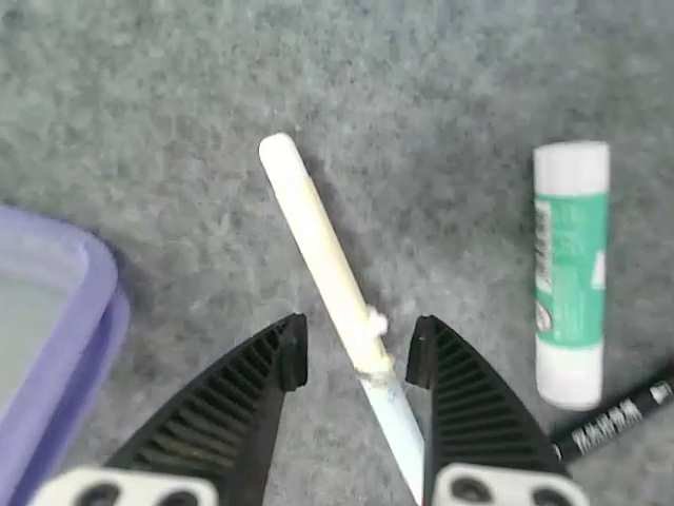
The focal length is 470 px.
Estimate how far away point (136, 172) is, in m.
0.15
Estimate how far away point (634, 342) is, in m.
0.17
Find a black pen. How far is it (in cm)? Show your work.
Location: (616, 416)
Edge pixels: (611, 401), (627, 428)
Span in pixels = sqrt((627 - 611)^2 + (428 - 401)^2) = 31 px
True span ≈ 1.1 cm
Depth = focal length * true span / span in pixels = 470 * 1.1 / 31 = 16.7 cm
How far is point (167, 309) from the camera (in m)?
0.16
